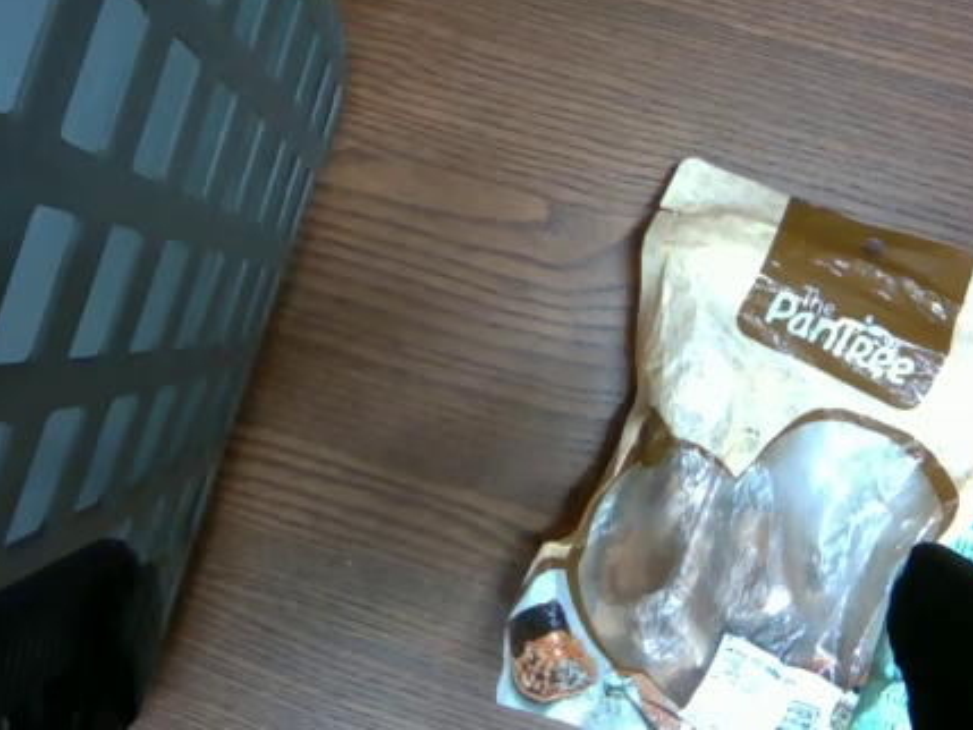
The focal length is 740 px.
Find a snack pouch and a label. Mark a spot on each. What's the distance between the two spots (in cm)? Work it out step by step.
Snack pouch: pixel (862, 359), depth ~ 25.9 cm
Label: pixel (856, 295), depth ~ 26.1 cm
Difference across the image ~ 2.3 cm
Depth difference = 26.1 - 25.9 = 0.2 cm
Distance = sqrt(difference across the image**2 + depth difference**2) = sqrt(2.3**2 + 0.2**2) = 2.3 cm
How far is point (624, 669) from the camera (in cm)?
27.0
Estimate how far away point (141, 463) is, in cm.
20.5
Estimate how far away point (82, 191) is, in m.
0.131
